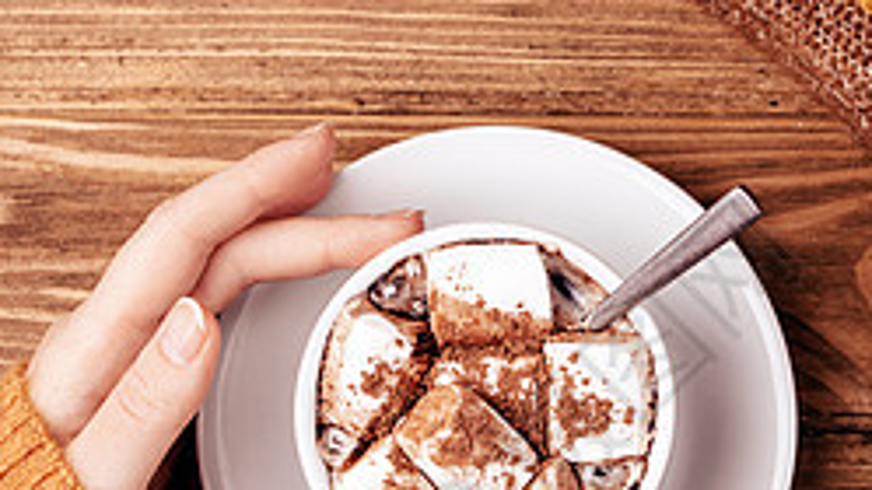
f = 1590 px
Prompt: Tell me how far it is between the marshmallow at (467, 449) and the metal spoon at (677, 257). Report lengths in inches. Use a full sentence.
Response: The distance from the marshmallow at (467, 449) to the metal spoon at (677, 257) is 2.8 inches.

Prompt: depth from camera for the metal spoon at (677, 257)
Report lengths in inches. Use a full sentence.
Response: Seen from the camera, the metal spoon at (677, 257) lies at a depth of 15.5 inches.

Prompt: Next: pixel (831, 379) or the marshmallow at (467, 449), which is closer to the camera? Use a full sentence.
Response: When pixel (831, 379) and the marshmallow at (467, 449) are compared by distance to the camera, the closer is the marshmallow at (467, 449).

Prompt: Say whether pixel (730, 85) is located less than 10 inches from the camera that shot this. (yes/no)
Response: No.

Prompt: Say how far pixel (485, 442) is from pixel (730, 85). Report lengths in inches. Use a full sentence.
Response: Pixel (485, 442) and pixel (730, 85) sit about 5.6 inches from each other.

Prompt: From this vantage point, how far off is pixel (803, 323), in inches? Use a full sentence.
Response: In this image, the depth of pixel (803, 323) is roughly 18.1 inches.

Prompt: Estimate the distance between the camera and pixel (485, 442). Report lengths in inches. Use a full sentence.
Response: The distance between the camera and pixel (485, 442) comes out to 15.1 inches.

Prompt: Taking depth into account, what's the distance between pixel (831, 379) and pixel (803, 323), in inches? Use a full sentence.
Response: Between pixel (831, 379) and pixel (803, 323), the distance is 0.7 inches.

